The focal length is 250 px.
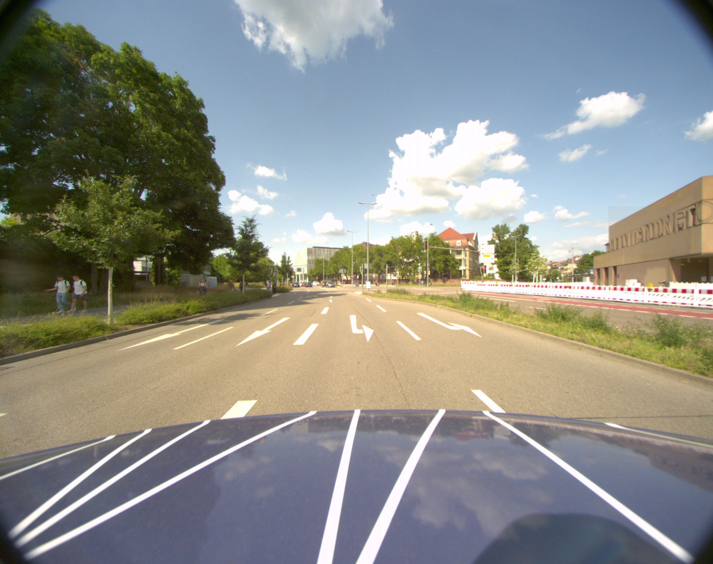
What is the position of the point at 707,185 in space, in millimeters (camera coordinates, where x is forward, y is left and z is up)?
(15055, -20999, 5953)

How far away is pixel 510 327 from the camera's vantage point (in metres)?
7.71

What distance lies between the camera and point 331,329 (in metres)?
8.85

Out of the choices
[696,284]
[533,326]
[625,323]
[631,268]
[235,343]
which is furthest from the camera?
[631,268]

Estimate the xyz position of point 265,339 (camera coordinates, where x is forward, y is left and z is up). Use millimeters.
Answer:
(7629, 2818, -1650)

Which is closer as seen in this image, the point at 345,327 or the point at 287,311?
the point at 345,327

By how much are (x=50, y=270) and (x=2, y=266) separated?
4.01 metres

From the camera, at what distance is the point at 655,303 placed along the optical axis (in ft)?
48.2

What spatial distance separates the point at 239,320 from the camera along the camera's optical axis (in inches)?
454

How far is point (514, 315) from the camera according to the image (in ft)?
34.1

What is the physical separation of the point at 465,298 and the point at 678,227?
18731 mm

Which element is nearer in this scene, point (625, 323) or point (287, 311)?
point (625, 323)

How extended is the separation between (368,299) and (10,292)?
24956 mm

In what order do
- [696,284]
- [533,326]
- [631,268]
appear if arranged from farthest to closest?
[631,268] > [696,284] > [533,326]

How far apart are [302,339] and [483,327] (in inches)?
236

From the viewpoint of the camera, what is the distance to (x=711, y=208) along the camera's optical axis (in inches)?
593

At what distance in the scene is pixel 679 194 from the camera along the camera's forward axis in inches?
675

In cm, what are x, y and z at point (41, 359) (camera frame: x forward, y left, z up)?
(593, 749, -176)

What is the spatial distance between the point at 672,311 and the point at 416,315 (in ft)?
42.1

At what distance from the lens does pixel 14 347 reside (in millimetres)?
5960

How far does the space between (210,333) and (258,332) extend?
5.49ft

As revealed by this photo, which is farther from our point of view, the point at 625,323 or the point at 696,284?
the point at 696,284

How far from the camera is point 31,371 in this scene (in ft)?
17.3
